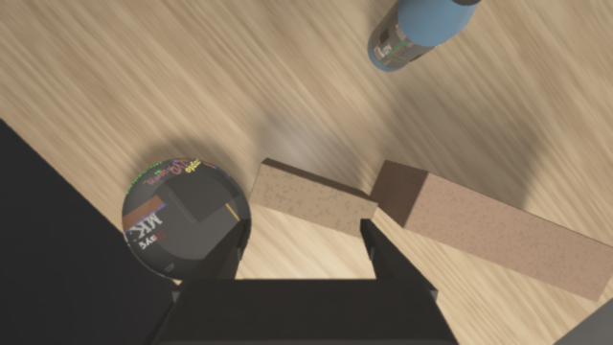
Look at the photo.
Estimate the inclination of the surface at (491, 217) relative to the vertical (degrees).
90
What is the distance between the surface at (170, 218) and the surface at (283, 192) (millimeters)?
138
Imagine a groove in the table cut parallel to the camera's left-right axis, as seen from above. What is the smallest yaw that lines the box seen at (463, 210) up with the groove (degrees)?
22
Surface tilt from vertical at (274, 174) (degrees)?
90
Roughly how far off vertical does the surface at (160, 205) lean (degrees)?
90
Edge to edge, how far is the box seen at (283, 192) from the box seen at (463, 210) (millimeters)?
8
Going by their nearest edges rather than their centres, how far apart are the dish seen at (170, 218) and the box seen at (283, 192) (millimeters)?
8
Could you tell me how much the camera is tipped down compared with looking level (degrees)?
82
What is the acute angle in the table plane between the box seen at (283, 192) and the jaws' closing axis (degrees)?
20
